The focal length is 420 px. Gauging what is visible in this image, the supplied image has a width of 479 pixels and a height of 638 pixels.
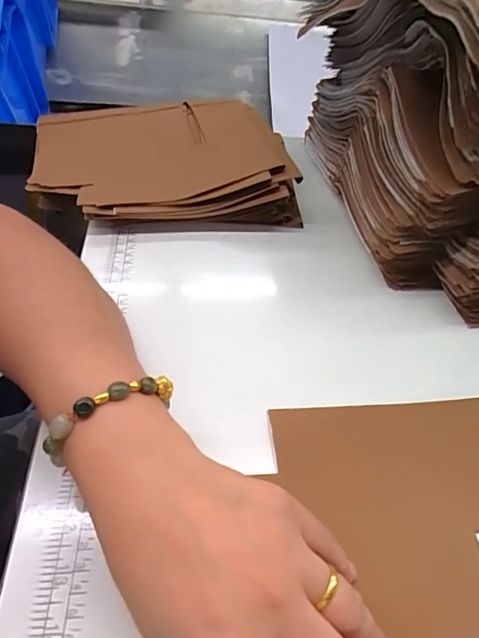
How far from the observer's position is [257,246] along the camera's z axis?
0.416 m

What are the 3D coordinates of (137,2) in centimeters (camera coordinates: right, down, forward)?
(-18.1, -56.0, 74.4)

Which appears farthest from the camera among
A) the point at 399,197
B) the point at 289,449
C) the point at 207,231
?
the point at 207,231

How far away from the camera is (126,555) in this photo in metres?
0.183

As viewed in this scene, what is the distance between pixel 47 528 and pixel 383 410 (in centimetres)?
22.7

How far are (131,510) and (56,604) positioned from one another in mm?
75

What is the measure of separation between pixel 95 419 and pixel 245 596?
0.340 ft

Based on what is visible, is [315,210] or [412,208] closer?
[412,208]

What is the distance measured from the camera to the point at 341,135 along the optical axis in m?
0.452

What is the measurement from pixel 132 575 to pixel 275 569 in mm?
62

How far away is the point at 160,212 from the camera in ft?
1.313

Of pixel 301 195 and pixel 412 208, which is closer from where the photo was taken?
pixel 412 208

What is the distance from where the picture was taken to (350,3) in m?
0.372

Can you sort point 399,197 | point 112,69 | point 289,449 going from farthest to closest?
point 112,69
point 399,197
point 289,449

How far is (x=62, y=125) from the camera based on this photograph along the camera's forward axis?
506 mm

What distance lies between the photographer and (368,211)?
1.281ft

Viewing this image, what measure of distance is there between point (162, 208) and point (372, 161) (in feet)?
0.675

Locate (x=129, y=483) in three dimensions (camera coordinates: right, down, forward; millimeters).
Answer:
(-50, 75, 190)

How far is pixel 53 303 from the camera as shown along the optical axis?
0.256 m

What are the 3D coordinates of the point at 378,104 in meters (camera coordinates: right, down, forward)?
(0.125, -0.193, 0.378)

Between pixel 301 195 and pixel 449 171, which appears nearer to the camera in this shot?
pixel 449 171

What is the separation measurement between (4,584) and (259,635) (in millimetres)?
136

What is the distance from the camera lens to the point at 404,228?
361 millimetres
